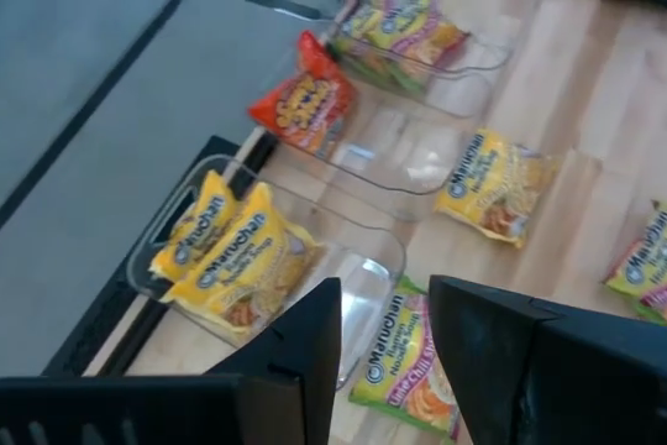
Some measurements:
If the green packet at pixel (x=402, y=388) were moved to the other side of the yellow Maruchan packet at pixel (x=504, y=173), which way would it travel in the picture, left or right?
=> right
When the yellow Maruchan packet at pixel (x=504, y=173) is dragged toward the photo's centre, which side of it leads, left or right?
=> left
